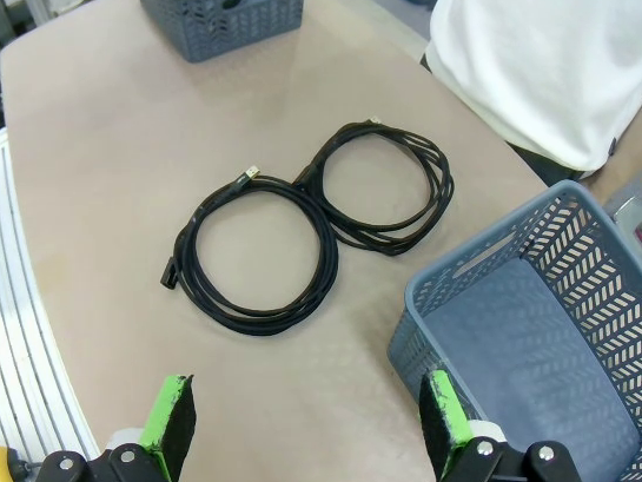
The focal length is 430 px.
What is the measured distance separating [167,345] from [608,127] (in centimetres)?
56.4

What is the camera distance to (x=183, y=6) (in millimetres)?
483

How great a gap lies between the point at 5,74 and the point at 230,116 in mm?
484

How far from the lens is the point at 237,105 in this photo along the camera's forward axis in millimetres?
541

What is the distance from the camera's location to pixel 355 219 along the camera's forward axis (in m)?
0.46

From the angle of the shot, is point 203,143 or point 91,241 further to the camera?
point 203,143

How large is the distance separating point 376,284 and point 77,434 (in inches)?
16.38

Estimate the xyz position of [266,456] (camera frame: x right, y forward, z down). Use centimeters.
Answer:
(-4.6, 34.0, 19.0)

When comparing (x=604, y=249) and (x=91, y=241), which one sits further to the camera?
(x=91, y=241)

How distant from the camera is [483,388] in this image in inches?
14.81

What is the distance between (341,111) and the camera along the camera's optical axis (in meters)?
0.54

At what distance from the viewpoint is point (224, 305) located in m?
0.40

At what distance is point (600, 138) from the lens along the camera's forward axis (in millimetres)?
447

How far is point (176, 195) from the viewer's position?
466 millimetres

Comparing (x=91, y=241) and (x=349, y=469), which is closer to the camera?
(x=349, y=469)

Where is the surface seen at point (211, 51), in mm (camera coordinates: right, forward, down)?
(-160, 578, -284)

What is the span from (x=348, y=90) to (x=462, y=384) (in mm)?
435

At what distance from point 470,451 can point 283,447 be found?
0.30 meters

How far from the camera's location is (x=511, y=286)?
16.93 inches

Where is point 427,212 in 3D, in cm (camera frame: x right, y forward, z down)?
(12.0, 47.2, -3.3)

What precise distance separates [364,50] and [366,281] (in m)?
0.39

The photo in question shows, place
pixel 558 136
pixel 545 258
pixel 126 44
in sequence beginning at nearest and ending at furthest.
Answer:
pixel 545 258 → pixel 558 136 → pixel 126 44

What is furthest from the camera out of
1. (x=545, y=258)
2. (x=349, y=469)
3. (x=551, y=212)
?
(x=545, y=258)
